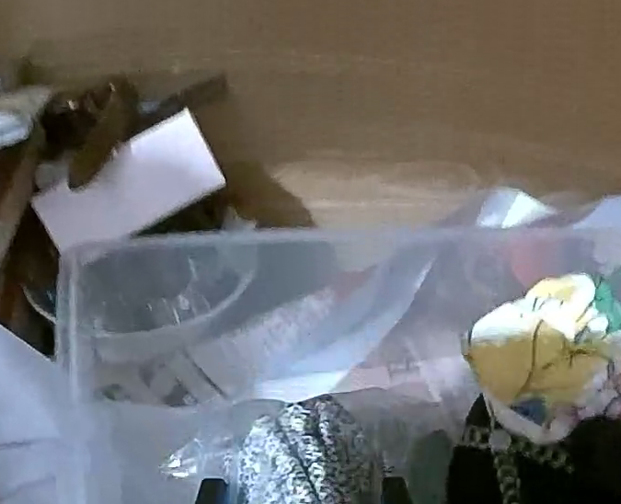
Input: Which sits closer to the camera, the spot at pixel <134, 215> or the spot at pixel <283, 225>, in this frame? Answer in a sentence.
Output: That's the spot at pixel <134, 215>.
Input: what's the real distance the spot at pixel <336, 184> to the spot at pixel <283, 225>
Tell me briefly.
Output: approx 0.038 meters
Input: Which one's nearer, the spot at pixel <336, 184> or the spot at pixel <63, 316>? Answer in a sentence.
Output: The spot at pixel <63, 316> is in front.
